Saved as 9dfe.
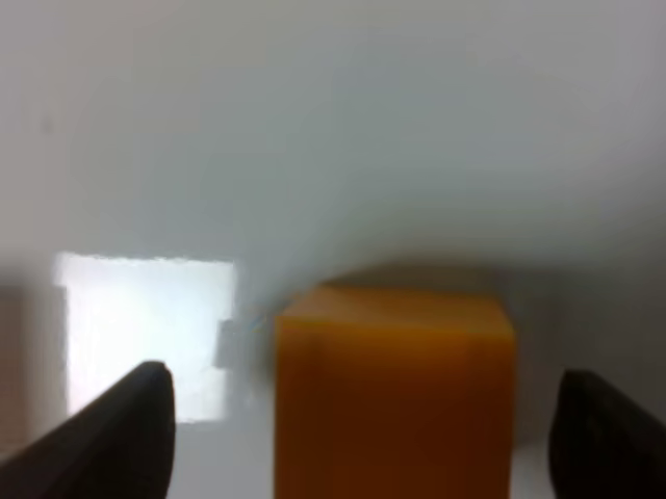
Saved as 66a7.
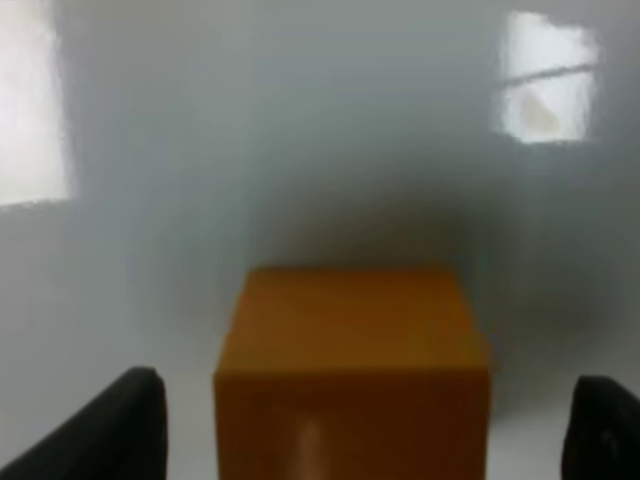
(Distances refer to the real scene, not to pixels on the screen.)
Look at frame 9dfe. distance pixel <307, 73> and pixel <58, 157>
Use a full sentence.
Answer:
Measured point to point, pixel <307, 73> and pixel <58, 157> are 6.7 centimetres apart.
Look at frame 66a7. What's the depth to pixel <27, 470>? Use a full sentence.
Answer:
Pixel <27, 470> sits 9.0 centimetres from the camera.
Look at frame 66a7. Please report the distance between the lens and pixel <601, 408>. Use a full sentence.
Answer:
Along the camera's viewing axis, pixel <601, 408> is 10.7 centimetres out.
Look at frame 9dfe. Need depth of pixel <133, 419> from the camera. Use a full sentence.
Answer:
Along the camera's viewing axis, pixel <133, 419> is 10.3 centimetres out.
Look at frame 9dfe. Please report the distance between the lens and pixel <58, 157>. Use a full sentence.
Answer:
Pixel <58, 157> appears at a camera distance of 16.0 centimetres.
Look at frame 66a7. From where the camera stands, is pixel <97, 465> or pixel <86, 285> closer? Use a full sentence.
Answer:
Of pixel <97, 465> and pixel <86, 285>, the lower depth value goes to pixel <97, 465>.
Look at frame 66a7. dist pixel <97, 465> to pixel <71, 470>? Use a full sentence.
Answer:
Measured point to point, pixel <97, 465> and pixel <71, 470> are 0.5 centimetres apart.
